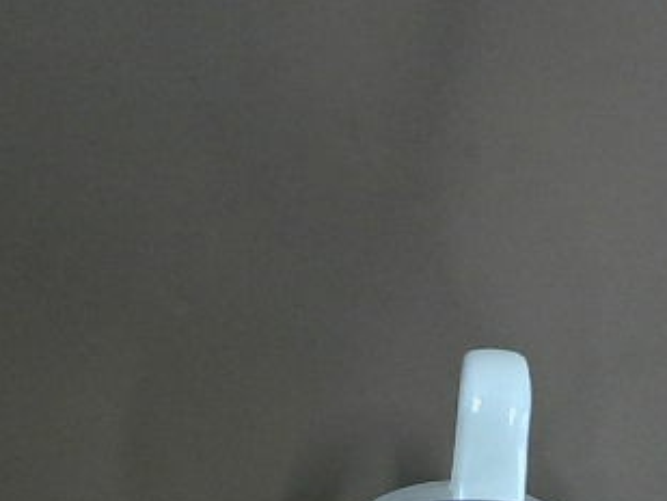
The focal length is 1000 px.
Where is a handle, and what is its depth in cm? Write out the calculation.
Location: (495, 383)
Opposite edges: (456, 423), (528, 428)
Size in pixels = sqrt((528 - 456)**2 + (428 - 423)**2) = 72 px
True size ~ 1.4 cm
Depth = focal length * true size / size in pixels = 1000 * 1.4 / 72 = 19.4 cm
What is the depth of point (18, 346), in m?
0.29
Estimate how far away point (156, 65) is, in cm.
28.4
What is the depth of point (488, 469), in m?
0.20
